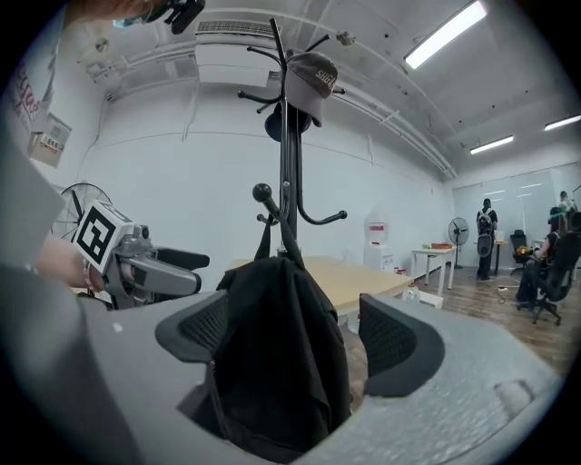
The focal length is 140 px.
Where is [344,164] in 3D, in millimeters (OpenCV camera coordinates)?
(717, -847, 1701)

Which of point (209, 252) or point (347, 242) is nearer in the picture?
point (209, 252)

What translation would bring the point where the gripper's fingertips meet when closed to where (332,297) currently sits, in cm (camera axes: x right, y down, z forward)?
(17.1, 22.9, 39.3)

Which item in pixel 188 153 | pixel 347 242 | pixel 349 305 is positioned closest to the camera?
pixel 349 305

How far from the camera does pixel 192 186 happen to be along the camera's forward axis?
114.5 centimetres

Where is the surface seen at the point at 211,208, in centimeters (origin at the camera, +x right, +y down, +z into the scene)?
(-77.5, -17.9, 119.7)

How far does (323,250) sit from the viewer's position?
1.552 m

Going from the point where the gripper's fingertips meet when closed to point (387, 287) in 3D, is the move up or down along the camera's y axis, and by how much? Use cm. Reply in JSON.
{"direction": "down", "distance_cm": 23.6}

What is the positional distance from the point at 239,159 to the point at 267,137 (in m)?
0.426

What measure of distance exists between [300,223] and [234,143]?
3.752 ft

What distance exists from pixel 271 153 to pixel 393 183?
80.55 inches

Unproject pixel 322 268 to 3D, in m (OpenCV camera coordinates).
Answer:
(0.229, 0.305, 0.974)

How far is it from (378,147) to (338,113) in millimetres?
892

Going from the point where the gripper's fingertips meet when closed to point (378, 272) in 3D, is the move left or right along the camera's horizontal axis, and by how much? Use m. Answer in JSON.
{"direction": "right", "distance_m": 0.594}

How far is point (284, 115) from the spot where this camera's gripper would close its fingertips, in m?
0.353

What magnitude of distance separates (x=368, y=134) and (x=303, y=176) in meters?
1.571

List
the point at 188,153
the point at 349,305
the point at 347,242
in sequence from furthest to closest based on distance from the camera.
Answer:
the point at 347,242
the point at 188,153
the point at 349,305

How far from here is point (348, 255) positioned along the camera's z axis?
0.971 metres

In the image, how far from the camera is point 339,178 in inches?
65.39

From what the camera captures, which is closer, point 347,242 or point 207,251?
point 207,251

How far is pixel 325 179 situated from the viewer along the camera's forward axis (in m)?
1.600

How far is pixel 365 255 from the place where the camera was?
1690 millimetres

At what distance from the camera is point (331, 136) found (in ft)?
5.498

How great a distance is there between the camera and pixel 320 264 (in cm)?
109.6

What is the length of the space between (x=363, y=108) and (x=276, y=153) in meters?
1.414

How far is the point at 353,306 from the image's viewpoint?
0.464 m
